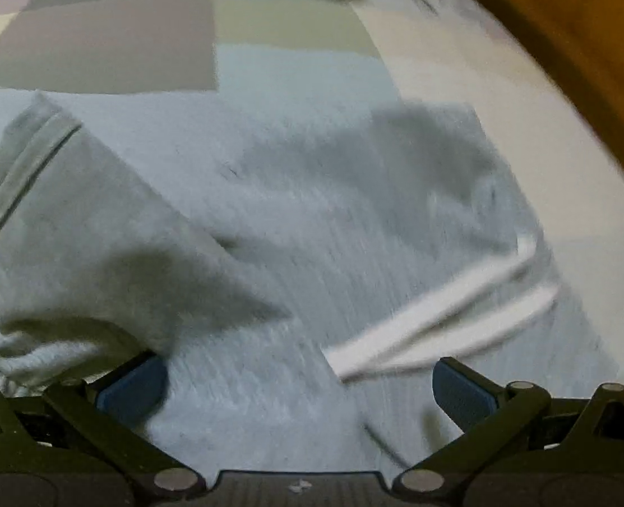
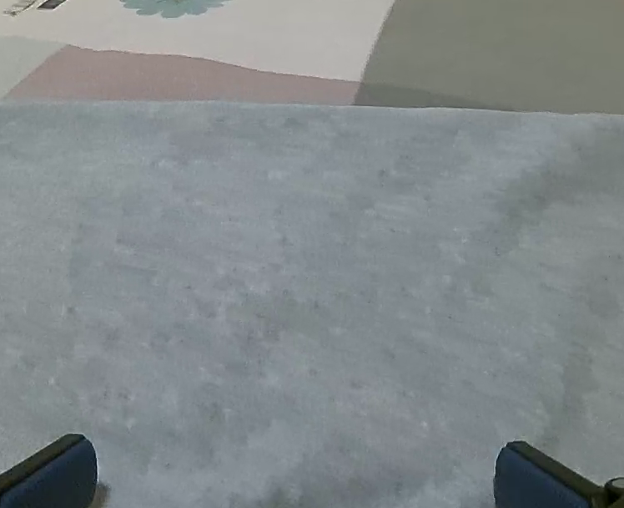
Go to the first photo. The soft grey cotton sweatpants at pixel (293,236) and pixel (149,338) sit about 3.7 inches from each other.
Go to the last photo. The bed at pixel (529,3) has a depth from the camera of 16.5 inches.
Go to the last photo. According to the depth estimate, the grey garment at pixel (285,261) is 8.2 inches from the camera.
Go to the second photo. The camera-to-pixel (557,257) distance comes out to 8.6 inches.
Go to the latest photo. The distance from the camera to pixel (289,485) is 6.1 inches.
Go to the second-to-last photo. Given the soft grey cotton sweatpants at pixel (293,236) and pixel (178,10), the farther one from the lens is pixel (178,10).
